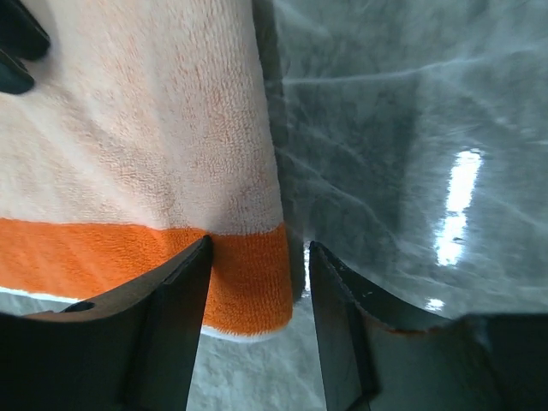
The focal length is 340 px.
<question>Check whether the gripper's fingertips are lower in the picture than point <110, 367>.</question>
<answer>No.</answer>
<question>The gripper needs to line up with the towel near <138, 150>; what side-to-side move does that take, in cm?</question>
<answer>Just about 5.5 centimetres to the left.</answer>
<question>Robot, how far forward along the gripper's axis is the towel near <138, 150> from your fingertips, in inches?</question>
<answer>1.3 inches from the fingertips.</answer>
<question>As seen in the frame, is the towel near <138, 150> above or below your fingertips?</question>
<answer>In the frame, the towel near <138, 150> is above the fingertips.</answer>
